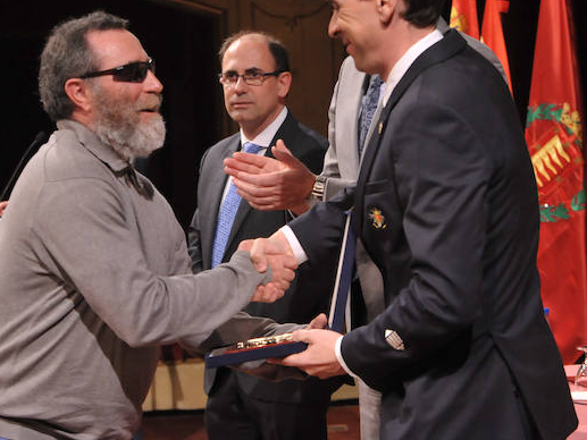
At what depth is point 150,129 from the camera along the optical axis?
219 centimetres

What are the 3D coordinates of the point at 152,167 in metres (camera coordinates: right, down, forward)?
(-1.04, -0.39, 7.85)

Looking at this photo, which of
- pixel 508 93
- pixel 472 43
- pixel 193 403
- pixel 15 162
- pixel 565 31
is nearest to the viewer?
pixel 508 93

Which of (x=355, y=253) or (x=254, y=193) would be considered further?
(x=254, y=193)

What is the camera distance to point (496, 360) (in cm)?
166

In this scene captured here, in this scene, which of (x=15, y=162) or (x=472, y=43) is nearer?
(x=472, y=43)

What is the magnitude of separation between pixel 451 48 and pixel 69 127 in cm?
82

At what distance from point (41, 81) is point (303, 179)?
69 centimetres

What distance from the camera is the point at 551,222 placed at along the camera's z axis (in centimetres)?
436

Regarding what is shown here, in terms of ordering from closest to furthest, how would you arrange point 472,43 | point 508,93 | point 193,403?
point 508,93 → point 472,43 → point 193,403

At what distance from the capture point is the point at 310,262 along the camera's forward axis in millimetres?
2294

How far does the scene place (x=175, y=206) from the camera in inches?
307

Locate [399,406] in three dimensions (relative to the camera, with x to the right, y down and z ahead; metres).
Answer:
(0.17, 0.30, 1.72)

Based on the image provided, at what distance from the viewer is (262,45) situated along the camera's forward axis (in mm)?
3226

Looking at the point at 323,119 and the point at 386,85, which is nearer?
the point at 386,85

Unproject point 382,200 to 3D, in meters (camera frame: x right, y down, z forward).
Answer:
(0.14, -0.03, 1.72)

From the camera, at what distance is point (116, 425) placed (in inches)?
81.1

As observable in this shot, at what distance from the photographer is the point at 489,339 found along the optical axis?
5.45ft

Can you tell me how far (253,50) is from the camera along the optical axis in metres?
3.21

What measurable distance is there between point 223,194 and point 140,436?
73.3 inches

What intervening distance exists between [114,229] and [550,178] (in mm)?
2747

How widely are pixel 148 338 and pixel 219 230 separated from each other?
1.18m

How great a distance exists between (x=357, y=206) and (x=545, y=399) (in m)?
0.44
